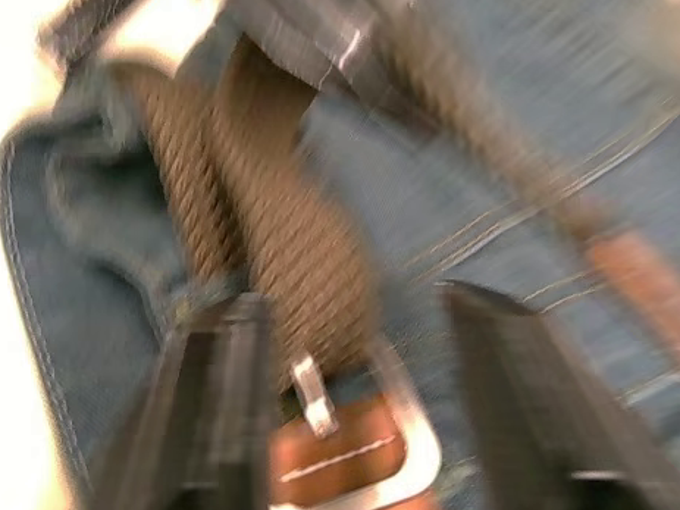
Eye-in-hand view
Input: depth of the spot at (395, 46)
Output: roughly 130 millimeters
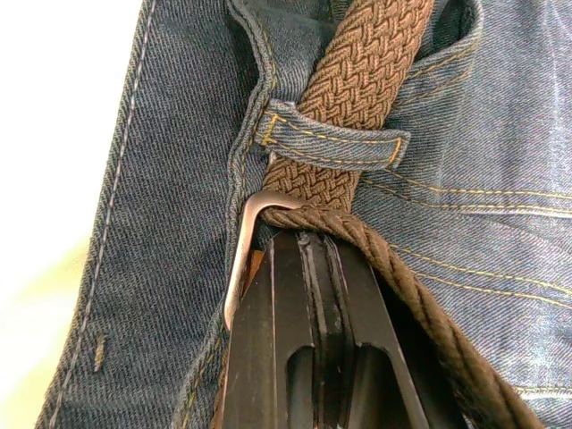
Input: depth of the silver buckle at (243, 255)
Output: roughly 92 millimeters
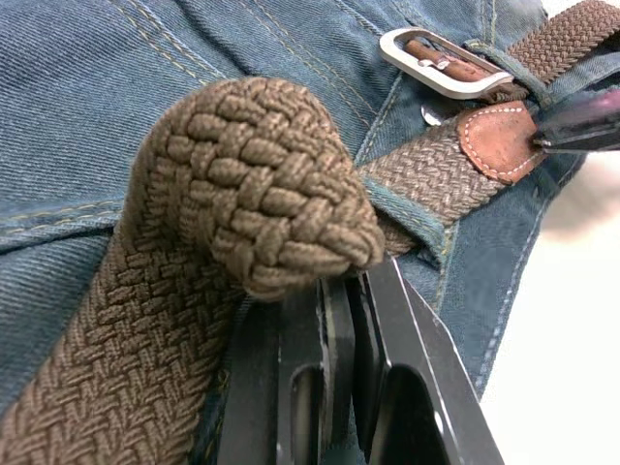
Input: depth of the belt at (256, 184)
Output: roughly 56 millimeters
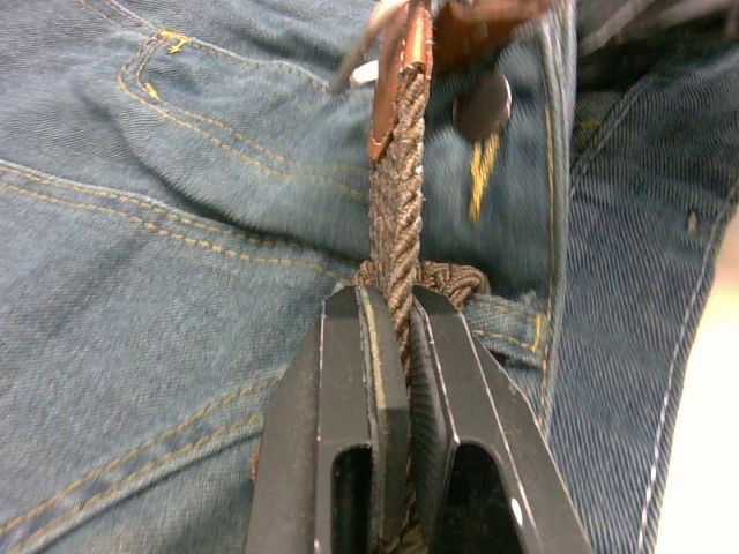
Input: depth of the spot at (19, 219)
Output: roughly 154 millimeters
